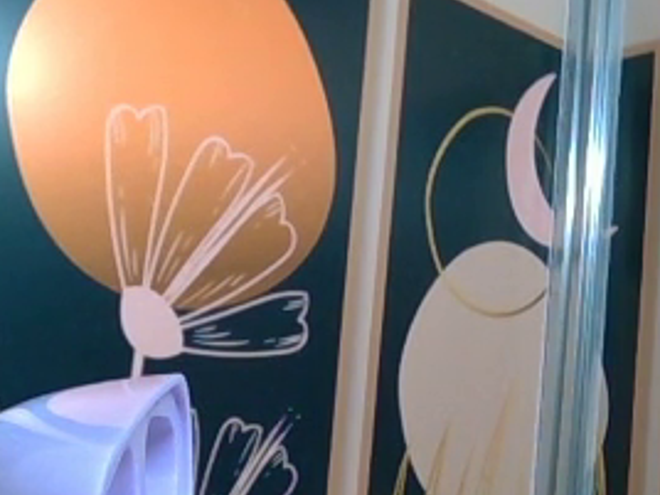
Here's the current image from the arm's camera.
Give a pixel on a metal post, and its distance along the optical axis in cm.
[589, 198], 93.4 centimeters

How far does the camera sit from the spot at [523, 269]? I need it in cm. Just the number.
91.1

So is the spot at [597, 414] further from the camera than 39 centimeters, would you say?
yes

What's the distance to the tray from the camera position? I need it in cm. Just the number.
no tray in this image

